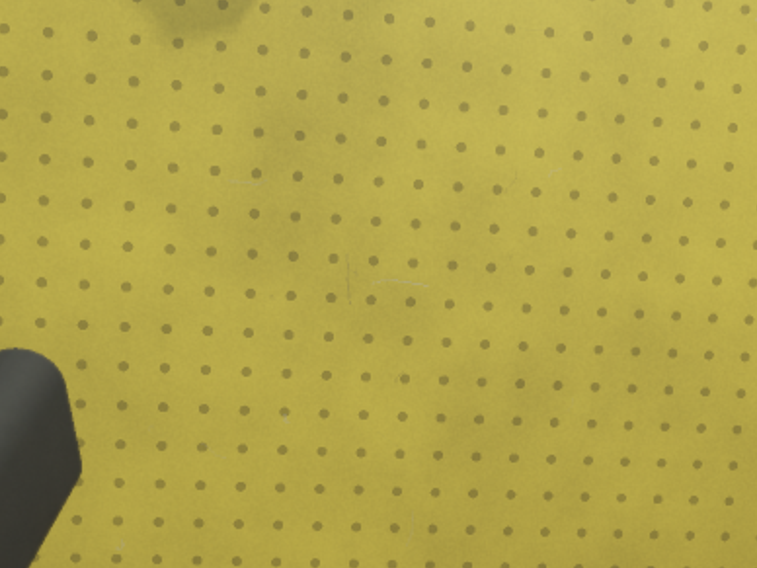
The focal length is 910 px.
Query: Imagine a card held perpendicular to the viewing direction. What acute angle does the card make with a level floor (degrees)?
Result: 10 deg
